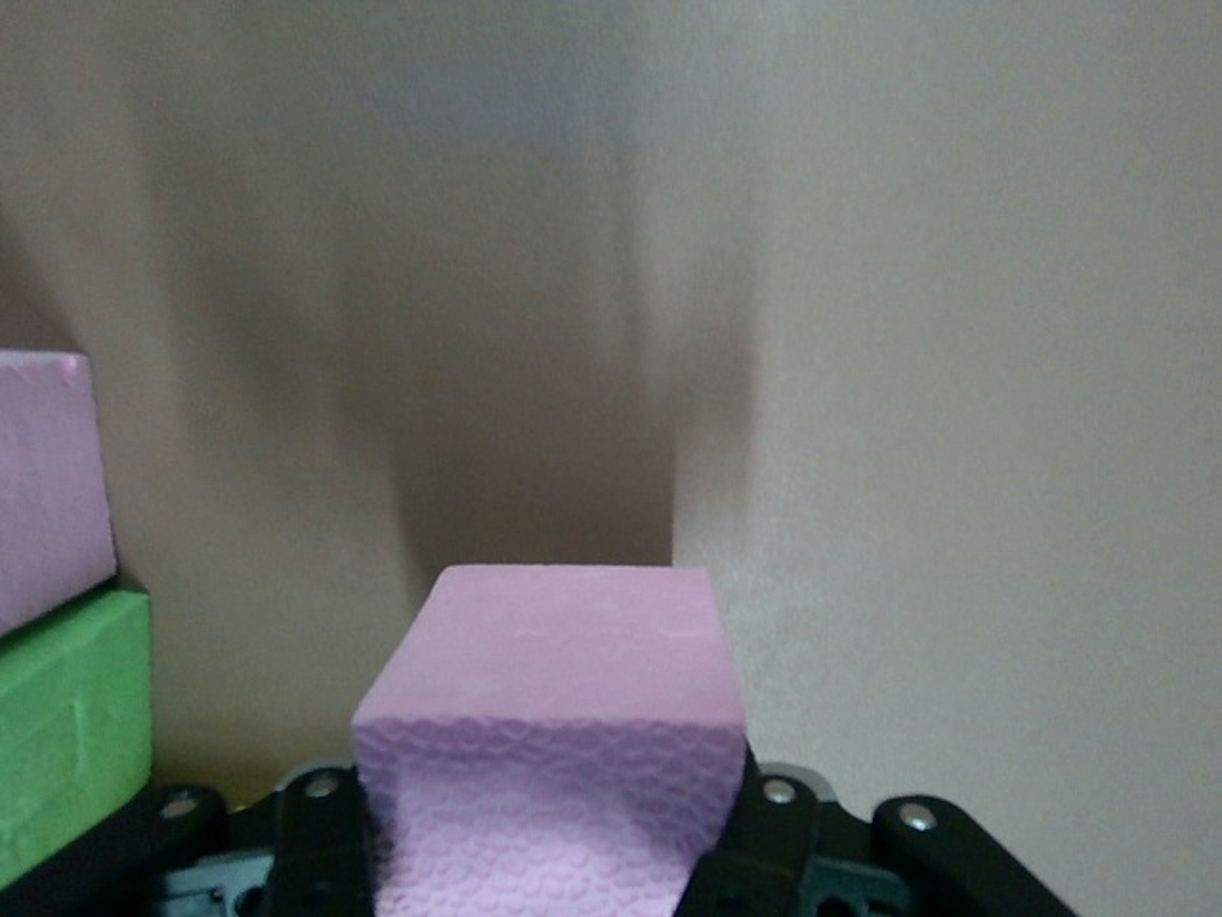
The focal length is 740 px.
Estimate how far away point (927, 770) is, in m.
0.215
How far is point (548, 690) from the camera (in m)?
0.122
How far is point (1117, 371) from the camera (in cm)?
18.6
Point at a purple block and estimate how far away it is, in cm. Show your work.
Pixel: (548, 730)
Edge pixels: (356, 741), (745, 741)
Size in pixels = 745 - 356 = 389 px
True size: about 6.0 cm
Depth = focal length * true size / size in pixels = 740 * 6.0 / 389 = 11.4 cm
